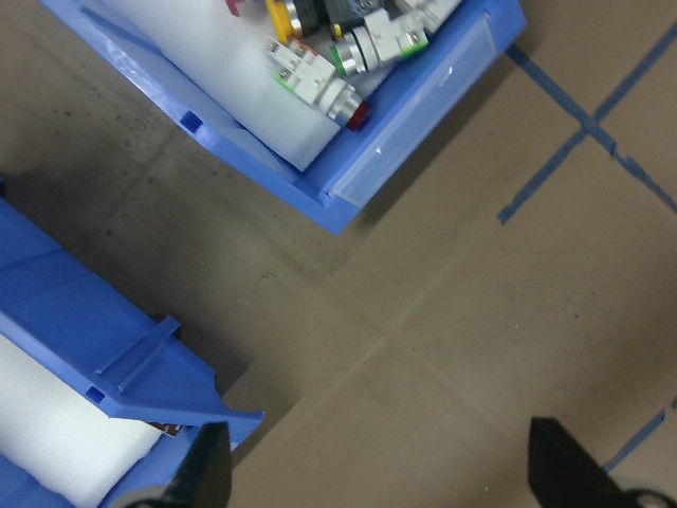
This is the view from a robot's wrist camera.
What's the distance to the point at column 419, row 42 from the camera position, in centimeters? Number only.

34.4

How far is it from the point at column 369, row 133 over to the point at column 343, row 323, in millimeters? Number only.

172

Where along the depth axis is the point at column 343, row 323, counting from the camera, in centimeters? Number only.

43.4

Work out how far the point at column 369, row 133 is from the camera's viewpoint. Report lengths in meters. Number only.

0.346

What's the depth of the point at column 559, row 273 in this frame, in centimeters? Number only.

42.5

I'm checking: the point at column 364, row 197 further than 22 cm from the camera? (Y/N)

Y

